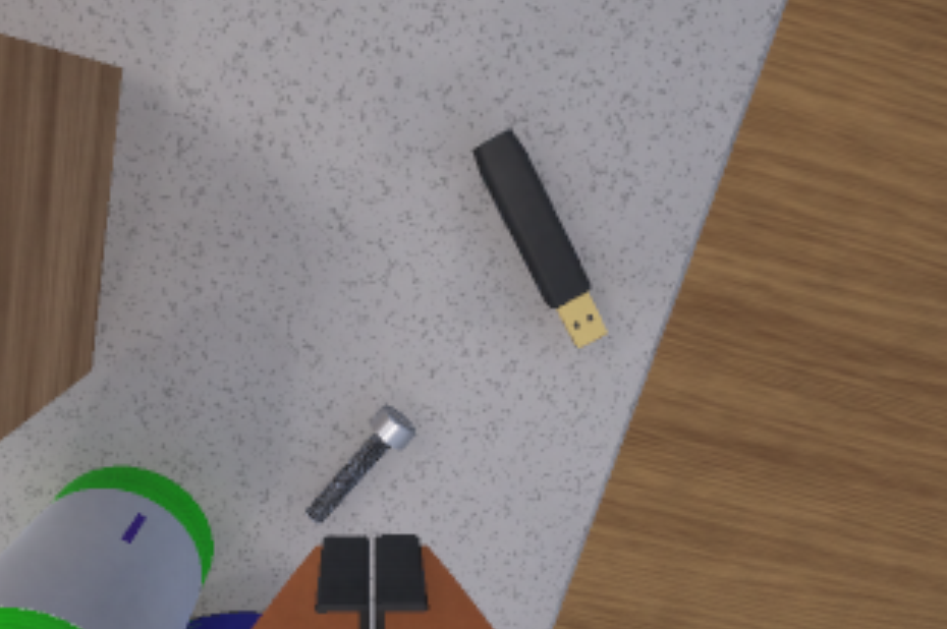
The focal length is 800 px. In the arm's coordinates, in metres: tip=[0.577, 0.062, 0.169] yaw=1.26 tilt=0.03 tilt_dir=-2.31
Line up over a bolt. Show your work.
Bolt: pixel (365, 459)
Spot straight below the gripper: (377, 433)
Error right in the picture ≈ -0.003 m
Error up in the picture ≈ -0.006 m
Picture right, in the arm's axes = (cos(yaw), sin(yaw)) = (cos(1.26), sin(1.26)) = (0.306, 0.952)
Picture up, in the arm's axes = (-sin(yaw), cos(yaw)) = (-0.952, 0.306)
Move = error right · picture right + error up · picture up = -0.003 · (0.306, 0.952) + (-0.006) · (-0.952, 0.306) = (0.005, -0.005) m
Target = tip + move = (0.577, 0.062) + (0.005, -0.005) = (0.582, 0.057) m
Length of the move = √(0.005² + (-0.005)²) = 0.007 m
Lined up already (within 0.02 m)? 0.007 < 0.02, so yes
